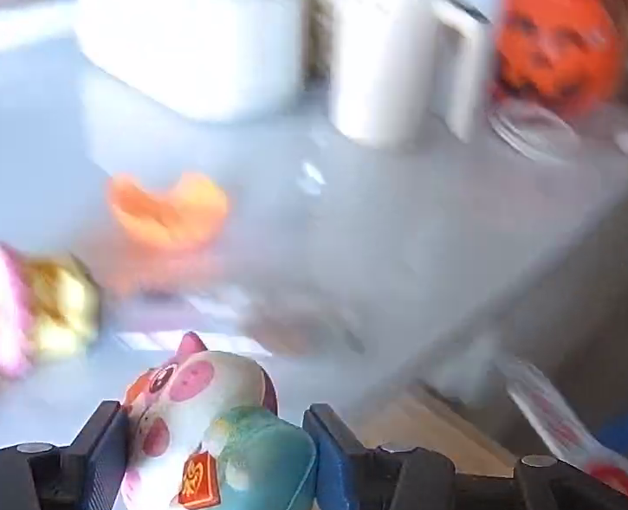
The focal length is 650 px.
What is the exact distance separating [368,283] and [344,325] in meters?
0.041

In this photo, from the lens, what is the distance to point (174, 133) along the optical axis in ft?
1.633

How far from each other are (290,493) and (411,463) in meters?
0.027

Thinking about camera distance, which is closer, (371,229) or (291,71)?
(371,229)

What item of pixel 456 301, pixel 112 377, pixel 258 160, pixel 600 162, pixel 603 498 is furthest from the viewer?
pixel 600 162

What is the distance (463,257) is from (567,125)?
0.281 m

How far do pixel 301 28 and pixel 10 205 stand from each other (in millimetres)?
275

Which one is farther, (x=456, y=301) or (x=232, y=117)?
(x=232, y=117)

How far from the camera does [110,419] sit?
11.9 cm

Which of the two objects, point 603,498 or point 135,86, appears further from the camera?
point 135,86

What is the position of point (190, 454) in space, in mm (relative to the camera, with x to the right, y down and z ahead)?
(-23, 38, 117)

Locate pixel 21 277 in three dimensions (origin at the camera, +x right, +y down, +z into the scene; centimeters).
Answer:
(-13.1, 1.0, 27.0)

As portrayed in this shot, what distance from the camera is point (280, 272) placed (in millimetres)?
369

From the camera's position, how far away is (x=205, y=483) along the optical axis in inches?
4.38

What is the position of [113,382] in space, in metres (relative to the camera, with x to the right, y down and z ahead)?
(-0.090, 0.058, 0.282)

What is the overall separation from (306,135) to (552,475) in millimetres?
455

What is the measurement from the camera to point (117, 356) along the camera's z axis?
0.296 m

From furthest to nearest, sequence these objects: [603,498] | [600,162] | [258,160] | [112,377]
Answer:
[600,162] → [258,160] → [112,377] → [603,498]

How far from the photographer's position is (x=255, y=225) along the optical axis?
405 mm

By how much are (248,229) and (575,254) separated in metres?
0.261

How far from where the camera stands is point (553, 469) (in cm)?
9.1

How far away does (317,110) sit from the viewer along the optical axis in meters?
0.567

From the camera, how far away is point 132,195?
367 millimetres
